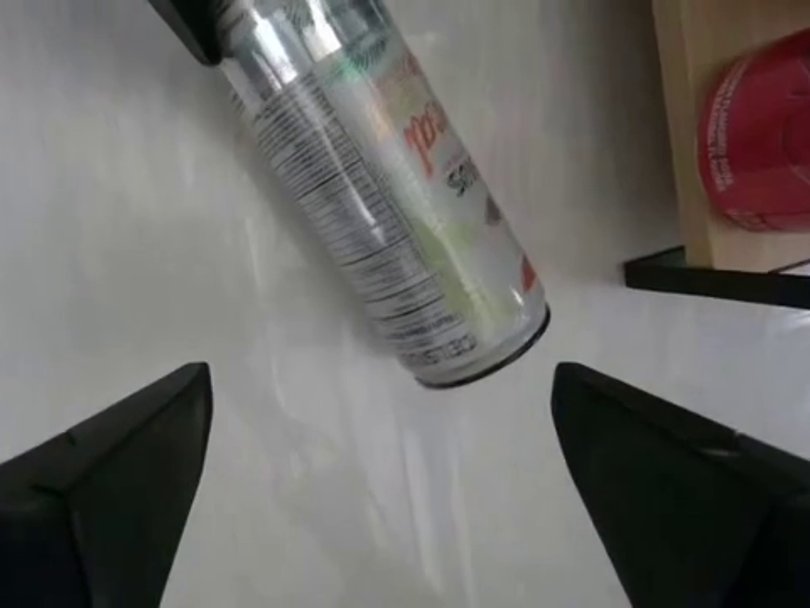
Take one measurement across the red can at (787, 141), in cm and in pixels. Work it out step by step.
Real size ≈ 6.0 cm
Edge pixels: (787, 39), (787, 230)
Apparent size = 230 - 39 = 191 px
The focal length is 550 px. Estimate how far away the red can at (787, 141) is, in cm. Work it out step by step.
Depth = focal length * real size / apparent size = 550 * 6.0 / 191 = 17.3 cm
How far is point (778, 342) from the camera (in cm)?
25.9
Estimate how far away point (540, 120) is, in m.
0.23
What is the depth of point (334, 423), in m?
0.22
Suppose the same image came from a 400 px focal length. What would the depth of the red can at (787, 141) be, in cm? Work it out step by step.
Depth = focal length * real size / apparent size = 400 * 6.0 / 191 = 12.6 cm
